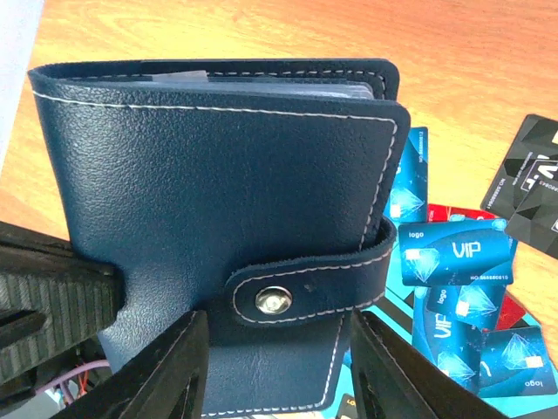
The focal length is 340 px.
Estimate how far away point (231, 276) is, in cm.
8.3
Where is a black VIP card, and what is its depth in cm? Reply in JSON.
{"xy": [529, 161], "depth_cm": 27.5}
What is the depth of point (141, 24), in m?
0.416
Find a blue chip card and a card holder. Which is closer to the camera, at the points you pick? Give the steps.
Blue chip card: pixel (466, 252), depth ≈ 28.8 cm
Card holder: pixel (233, 204), depth ≈ 7.7 cm
Comparison: 7.7 < 28.8
Closer: card holder
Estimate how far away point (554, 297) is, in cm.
27.0
